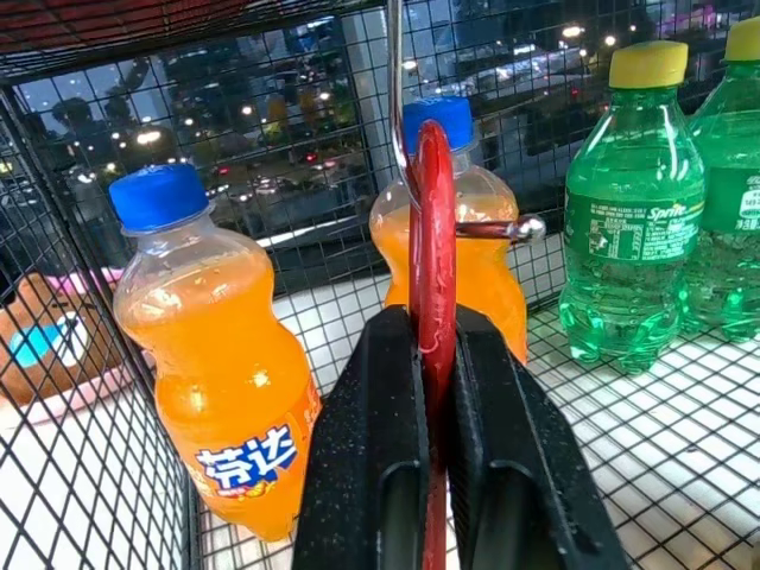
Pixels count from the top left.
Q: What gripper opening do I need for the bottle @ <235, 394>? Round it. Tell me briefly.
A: The bottle @ <235, 394> is roughly 2 inches across.
